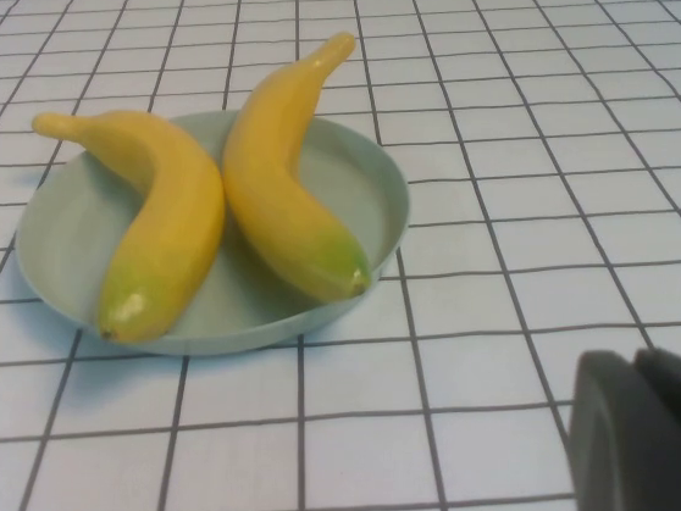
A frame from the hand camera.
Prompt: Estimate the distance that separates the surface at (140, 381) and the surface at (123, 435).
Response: 2.7 centimetres

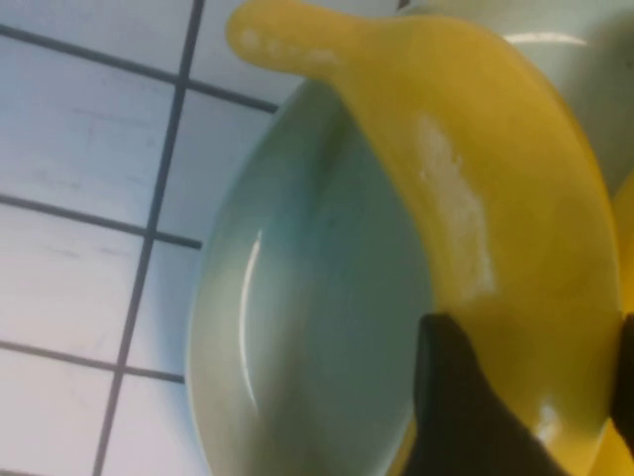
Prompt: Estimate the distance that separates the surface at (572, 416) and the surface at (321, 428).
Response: 7.9 centimetres

